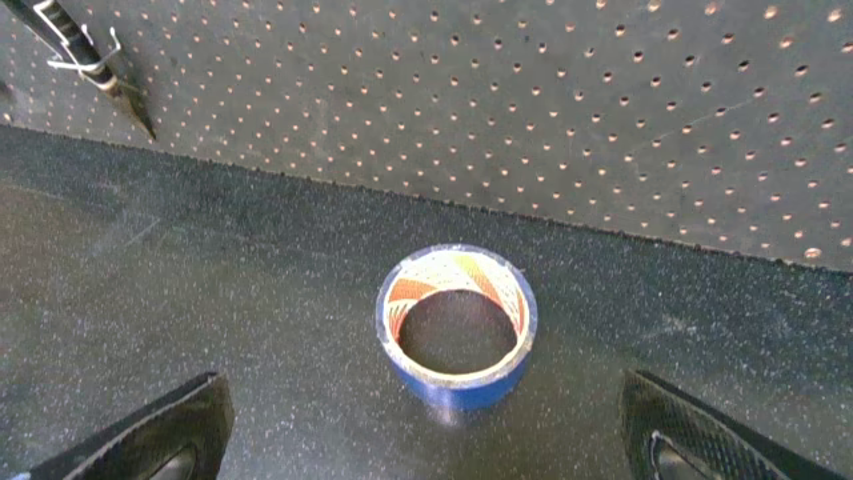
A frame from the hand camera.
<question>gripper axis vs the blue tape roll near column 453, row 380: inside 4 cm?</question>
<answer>no</answer>
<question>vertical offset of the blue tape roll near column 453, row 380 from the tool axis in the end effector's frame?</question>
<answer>9.5 cm down</answer>
